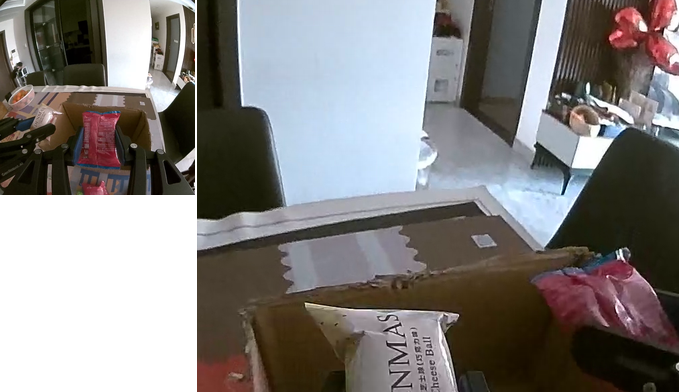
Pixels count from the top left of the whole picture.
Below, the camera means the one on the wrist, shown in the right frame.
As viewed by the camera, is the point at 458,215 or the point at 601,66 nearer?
the point at 458,215

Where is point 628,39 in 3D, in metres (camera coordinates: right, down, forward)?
(1.179, -1.022, 2.258)

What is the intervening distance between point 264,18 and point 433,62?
8.214 ft

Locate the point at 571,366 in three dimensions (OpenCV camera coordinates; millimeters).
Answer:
(108, 130, 293)

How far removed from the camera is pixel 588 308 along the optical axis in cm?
14.6

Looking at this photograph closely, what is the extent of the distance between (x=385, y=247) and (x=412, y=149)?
994 mm

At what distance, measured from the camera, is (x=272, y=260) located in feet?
1.486

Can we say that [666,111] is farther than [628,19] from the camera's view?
Yes

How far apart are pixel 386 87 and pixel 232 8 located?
554 millimetres

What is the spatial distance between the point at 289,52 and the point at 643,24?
2.146 meters

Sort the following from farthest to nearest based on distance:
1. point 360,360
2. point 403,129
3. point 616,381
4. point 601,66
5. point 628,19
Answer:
point 601,66 → point 628,19 → point 403,129 → point 616,381 → point 360,360

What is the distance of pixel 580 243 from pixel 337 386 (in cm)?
77.3

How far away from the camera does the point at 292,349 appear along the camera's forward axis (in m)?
0.214

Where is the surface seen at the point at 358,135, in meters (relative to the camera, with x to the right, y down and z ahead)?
(-0.262, -0.208, 1.358)

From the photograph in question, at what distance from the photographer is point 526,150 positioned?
2762 mm

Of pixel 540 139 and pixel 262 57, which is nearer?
pixel 262 57

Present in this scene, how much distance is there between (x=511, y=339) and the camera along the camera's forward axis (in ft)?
0.975

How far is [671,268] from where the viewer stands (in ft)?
2.120

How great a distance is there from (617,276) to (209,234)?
1.619 ft

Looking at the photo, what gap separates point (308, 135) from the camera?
50.57 inches

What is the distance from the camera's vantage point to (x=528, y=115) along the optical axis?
2697 millimetres

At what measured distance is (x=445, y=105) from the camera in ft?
11.943

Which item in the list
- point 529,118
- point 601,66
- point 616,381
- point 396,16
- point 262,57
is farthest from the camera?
point 529,118
